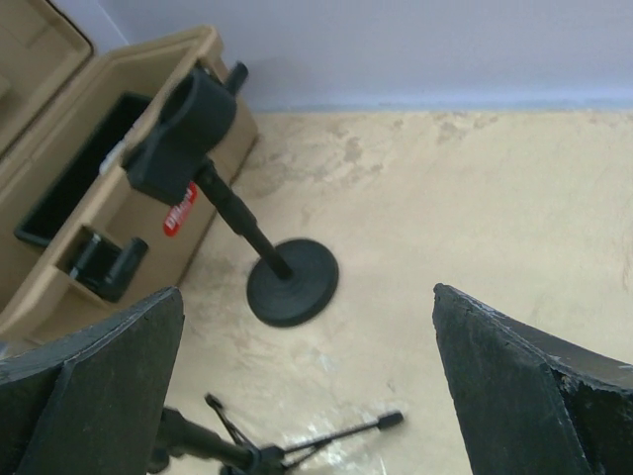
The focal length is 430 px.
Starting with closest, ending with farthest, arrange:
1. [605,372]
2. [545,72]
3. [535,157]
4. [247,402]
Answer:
[605,372]
[247,402]
[535,157]
[545,72]

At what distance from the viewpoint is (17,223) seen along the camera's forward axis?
549mm

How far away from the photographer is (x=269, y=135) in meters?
0.679

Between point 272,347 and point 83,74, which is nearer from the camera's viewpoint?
point 272,347

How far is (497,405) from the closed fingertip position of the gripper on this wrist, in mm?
70

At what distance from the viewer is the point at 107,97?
65.4 centimetres

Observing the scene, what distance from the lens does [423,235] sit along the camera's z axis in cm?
46.1

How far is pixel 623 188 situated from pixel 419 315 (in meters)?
0.226

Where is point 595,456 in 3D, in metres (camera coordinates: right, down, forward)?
(0.040, 0.032, 0.061)

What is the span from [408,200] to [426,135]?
0.107 m

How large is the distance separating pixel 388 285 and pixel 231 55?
0.472 m

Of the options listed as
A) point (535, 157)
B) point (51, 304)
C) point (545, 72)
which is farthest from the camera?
point (545, 72)

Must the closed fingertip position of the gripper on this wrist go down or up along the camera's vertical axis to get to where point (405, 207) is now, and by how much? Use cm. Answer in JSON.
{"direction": "up", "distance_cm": 6.2}

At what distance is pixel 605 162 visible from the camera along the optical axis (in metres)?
0.429

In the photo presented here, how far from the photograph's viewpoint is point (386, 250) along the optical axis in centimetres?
46.7

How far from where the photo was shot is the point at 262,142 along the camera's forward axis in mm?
673

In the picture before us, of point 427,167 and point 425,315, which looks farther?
point 427,167

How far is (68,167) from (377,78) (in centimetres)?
45.3

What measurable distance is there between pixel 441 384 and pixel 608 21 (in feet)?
1.278

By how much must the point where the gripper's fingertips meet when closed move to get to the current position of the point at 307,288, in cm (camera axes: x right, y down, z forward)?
(-0.6, 2.6, 30.9)

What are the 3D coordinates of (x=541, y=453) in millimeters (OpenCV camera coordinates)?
(40, 38, 76)

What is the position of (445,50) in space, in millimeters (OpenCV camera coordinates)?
(157, -227, 527)

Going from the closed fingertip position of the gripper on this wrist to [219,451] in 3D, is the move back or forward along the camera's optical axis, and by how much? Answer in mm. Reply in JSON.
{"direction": "forward", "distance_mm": 134}

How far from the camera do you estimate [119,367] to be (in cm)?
9.7

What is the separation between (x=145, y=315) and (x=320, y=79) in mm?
599

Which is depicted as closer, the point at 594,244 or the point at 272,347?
the point at 594,244

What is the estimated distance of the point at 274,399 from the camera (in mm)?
414
